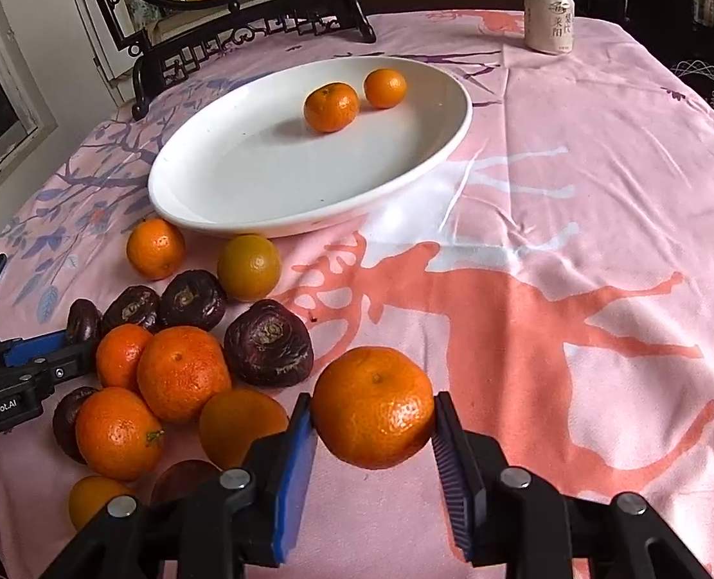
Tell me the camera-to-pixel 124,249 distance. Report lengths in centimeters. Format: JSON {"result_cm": 28}
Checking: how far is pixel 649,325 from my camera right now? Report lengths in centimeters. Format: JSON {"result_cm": 15}
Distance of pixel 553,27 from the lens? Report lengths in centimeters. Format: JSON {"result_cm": 36}
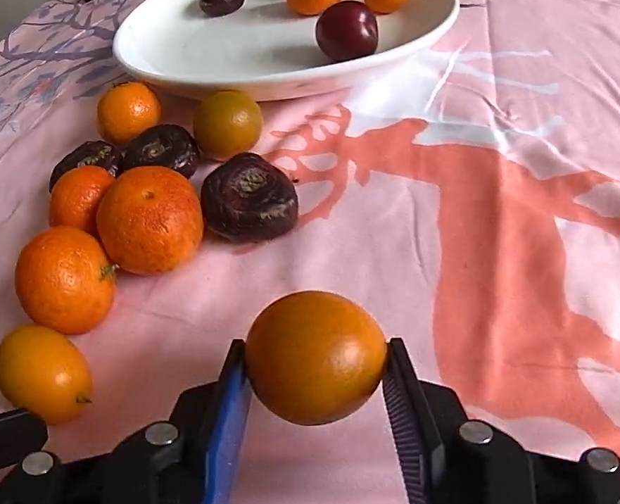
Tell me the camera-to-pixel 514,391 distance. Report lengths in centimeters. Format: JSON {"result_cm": 13}
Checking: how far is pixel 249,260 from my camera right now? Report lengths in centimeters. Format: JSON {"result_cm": 18}
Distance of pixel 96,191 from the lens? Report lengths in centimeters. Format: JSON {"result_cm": 18}
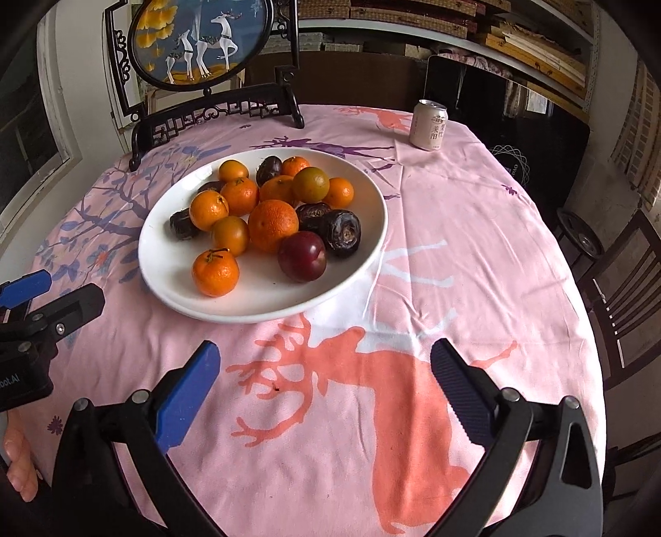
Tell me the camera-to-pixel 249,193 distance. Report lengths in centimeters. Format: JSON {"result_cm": 25}
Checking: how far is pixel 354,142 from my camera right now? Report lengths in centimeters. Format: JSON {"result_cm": 41}
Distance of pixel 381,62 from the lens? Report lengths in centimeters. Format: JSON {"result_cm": 82}
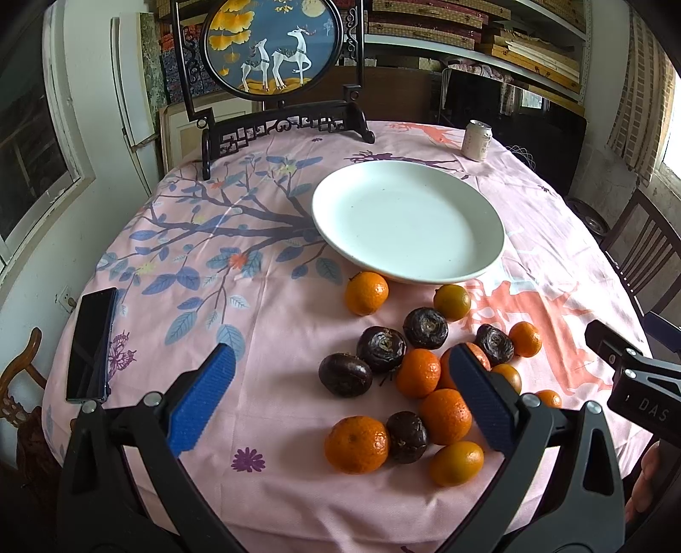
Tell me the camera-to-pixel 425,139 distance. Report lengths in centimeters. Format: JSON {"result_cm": 59}
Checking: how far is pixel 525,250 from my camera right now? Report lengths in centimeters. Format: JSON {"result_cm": 31}
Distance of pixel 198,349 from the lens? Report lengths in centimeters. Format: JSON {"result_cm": 22}
